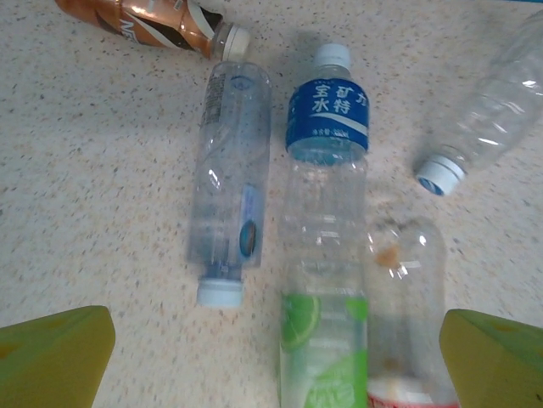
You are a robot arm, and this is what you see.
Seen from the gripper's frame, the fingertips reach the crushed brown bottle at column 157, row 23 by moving 9.8 centimeters to the left, 8.2 centimeters up and 23.3 centimeters forward.
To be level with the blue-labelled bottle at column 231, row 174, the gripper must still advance 15.1 centimeters.
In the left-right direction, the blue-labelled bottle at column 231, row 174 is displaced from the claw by 3.3 centimeters to the left.
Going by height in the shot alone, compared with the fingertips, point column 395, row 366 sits lower.
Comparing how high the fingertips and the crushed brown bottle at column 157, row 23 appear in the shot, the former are lower.
